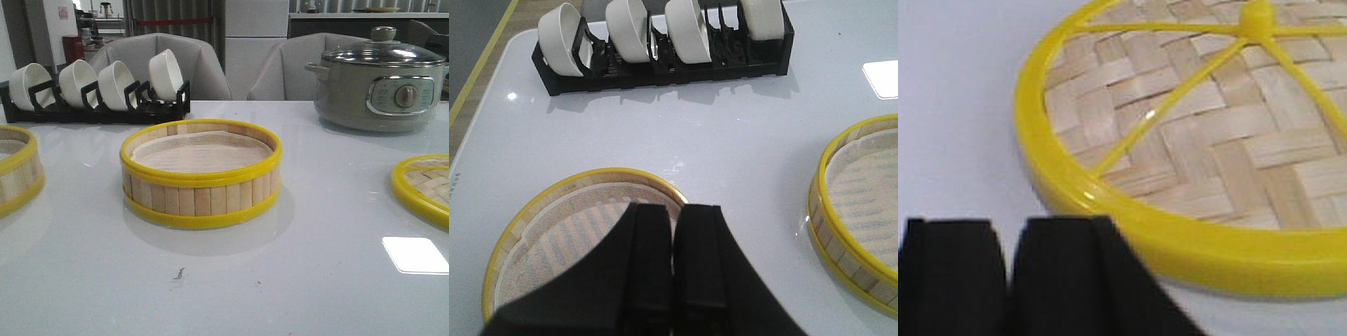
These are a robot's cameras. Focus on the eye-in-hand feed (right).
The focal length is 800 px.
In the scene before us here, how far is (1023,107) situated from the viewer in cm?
36.8

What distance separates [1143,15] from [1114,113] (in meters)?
0.078

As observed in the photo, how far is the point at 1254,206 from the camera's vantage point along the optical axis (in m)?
0.309

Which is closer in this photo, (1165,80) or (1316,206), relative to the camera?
(1316,206)

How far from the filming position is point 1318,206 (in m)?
0.308

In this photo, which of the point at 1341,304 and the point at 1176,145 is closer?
the point at 1341,304

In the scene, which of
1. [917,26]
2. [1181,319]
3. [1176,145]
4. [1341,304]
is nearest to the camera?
[1181,319]

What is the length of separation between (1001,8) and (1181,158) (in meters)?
0.202

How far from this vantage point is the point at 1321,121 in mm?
327

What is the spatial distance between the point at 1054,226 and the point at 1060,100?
253 millimetres

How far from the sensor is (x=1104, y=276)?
10.3 cm

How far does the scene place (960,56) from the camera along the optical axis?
43.9 cm

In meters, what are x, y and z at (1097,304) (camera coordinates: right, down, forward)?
(-0.003, 0.016, 0.099)

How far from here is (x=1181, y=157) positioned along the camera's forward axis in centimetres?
32.5

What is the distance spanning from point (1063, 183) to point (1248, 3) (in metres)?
0.122

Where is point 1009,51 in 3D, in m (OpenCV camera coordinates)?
(-0.062, -0.064, 0.441)

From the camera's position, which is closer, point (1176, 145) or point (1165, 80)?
point (1176, 145)

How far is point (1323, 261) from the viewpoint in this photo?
29.7 cm

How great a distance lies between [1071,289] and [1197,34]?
0.929 feet

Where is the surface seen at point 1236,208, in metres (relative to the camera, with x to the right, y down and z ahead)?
(0.041, 0.014, 0.309)

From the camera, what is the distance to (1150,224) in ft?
1.017

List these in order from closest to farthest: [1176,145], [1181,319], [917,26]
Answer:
[1181,319] → [1176,145] → [917,26]

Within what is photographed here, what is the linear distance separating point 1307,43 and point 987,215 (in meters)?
0.156
